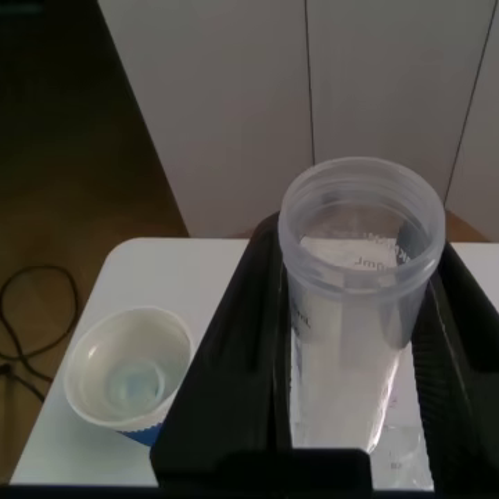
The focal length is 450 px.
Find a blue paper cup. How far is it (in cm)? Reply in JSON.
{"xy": [130, 358], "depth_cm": 27.2}
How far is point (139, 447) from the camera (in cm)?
32.1
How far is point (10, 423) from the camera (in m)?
1.117
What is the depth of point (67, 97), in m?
2.020
